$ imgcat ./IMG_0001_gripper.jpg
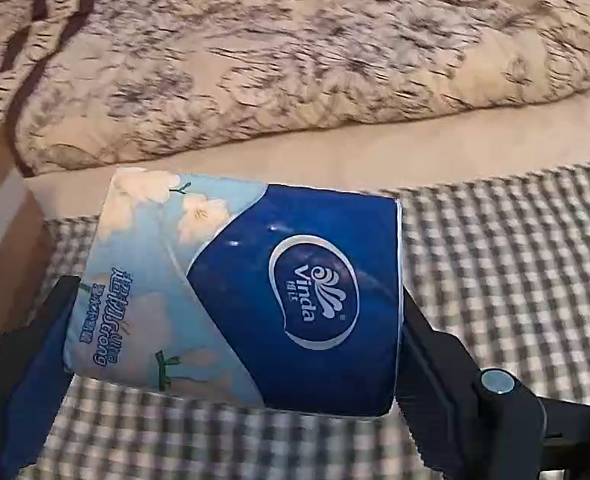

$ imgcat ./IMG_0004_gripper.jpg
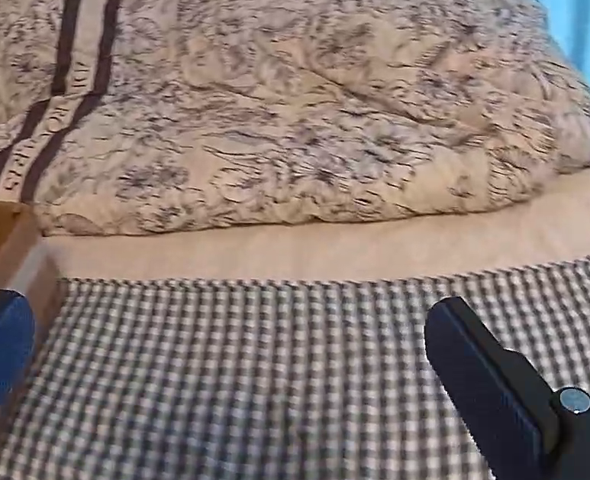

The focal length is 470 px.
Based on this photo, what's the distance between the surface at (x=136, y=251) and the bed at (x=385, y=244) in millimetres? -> 346 millimeters or so.
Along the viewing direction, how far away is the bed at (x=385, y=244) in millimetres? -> Maybe 626 millimeters.
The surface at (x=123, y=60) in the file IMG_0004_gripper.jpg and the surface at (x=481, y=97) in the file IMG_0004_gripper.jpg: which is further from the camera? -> The surface at (x=123, y=60) in the file IMG_0004_gripper.jpg lies farther out.
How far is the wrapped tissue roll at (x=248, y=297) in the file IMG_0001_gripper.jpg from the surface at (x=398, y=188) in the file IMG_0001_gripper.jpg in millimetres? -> They're about 382 millimeters apart.
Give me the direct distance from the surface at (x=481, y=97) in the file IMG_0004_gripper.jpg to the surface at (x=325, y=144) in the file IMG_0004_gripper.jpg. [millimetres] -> Just about 264 millimeters.
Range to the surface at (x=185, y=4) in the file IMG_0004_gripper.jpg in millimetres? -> Approximately 969 millimeters.
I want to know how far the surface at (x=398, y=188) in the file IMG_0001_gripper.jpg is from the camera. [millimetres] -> It's about 459 millimeters away.
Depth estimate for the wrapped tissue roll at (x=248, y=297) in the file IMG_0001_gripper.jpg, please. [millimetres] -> The camera is 99 millimeters from the wrapped tissue roll at (x=248, y=297) in the file IMG_0001_gripper.jpg.
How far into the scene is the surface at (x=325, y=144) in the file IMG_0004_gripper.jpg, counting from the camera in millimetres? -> Close to 679 millimeters.
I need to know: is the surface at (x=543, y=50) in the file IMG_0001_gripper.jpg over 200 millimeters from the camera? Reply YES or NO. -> YES
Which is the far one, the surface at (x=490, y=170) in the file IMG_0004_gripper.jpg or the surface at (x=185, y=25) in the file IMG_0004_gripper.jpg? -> The surface at (x=185, y=25) in the file IMG_0004_gripper.jpg lies farther out.
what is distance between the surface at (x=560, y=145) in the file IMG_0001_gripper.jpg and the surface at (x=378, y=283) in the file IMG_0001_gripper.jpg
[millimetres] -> The distance is about 457 millimeters.
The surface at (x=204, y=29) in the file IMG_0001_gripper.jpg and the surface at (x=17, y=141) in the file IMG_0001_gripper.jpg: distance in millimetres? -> approx 311 millimeters
